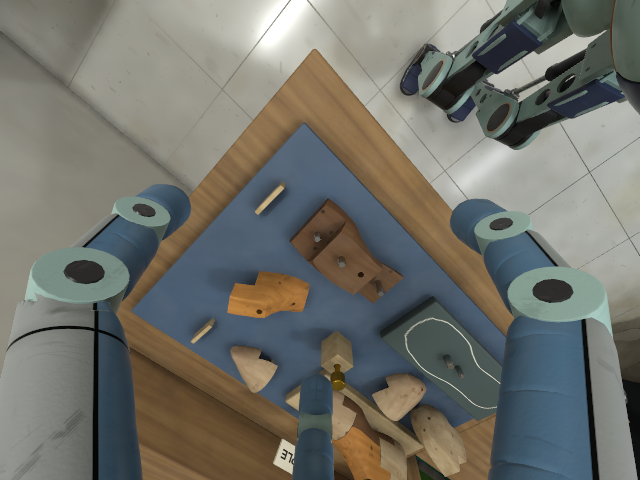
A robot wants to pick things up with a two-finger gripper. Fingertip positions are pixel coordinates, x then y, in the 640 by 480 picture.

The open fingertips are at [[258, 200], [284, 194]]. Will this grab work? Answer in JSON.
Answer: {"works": false, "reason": "too_narrow"}

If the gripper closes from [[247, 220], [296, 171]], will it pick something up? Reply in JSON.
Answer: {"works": true}

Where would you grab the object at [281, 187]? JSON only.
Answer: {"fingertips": [[260, 187], [281, 206]]}

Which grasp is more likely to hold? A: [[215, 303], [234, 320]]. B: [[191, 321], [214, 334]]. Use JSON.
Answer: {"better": "B", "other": "misses"}

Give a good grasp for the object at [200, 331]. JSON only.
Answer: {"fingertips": [[194, 322], [212, 334]]}

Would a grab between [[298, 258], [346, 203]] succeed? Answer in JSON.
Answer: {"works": true}

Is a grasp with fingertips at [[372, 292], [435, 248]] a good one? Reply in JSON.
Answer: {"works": false, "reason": "slips"}

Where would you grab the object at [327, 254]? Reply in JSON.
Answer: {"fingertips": [[324, 278], [374, 234]]}

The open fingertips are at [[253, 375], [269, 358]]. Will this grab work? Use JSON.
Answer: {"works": false, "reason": "too_narrow"}

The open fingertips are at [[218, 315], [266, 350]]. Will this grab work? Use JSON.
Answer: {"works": false, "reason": "misses"}

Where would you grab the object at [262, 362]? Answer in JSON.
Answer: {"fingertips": [[235, 373], [266, 346]]}

